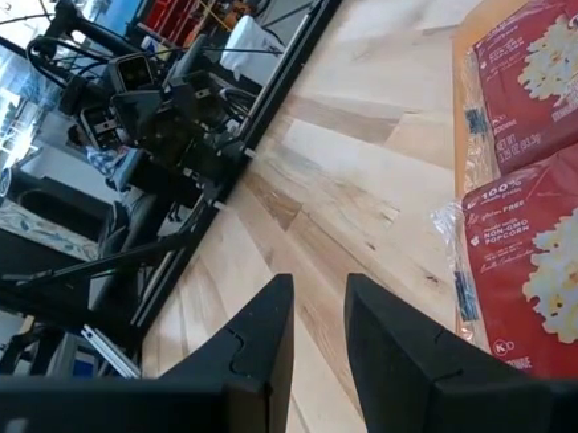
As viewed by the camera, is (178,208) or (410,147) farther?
(178,208)

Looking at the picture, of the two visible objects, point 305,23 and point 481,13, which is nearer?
point 481,13

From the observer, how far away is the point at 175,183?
1.16 m

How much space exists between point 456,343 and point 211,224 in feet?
2.44

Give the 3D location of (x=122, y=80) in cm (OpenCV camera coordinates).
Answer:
(-23.0, -18.9, 59.4)

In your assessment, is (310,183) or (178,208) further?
(178,208)

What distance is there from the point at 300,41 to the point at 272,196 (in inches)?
14.36

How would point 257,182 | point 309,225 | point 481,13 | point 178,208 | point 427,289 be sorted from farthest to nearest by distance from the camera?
point 178,208, point 257,182, point 309,225, point 427,289, point 481,13

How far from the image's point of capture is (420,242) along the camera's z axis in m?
0.32

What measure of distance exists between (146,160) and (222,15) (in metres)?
4.34

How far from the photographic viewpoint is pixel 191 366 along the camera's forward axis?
63 mm

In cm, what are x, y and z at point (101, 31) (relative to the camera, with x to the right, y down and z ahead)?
(-66.9, -66.1, 152.8)

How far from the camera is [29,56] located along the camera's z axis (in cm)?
103.2

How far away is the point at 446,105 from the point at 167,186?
2.970ft

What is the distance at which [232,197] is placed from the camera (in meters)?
0.76

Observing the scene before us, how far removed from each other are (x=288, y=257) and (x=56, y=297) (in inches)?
20.33

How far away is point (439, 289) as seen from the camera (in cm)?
28.4

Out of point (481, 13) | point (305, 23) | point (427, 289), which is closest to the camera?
point (481, 13)

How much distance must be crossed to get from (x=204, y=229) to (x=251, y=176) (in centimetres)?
15.0

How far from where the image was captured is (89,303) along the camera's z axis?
81.5 centimetres

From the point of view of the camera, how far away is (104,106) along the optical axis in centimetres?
56.1

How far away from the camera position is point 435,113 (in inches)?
14.87

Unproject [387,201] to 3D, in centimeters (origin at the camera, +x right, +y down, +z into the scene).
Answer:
(8.5, -1.2, 37.5)
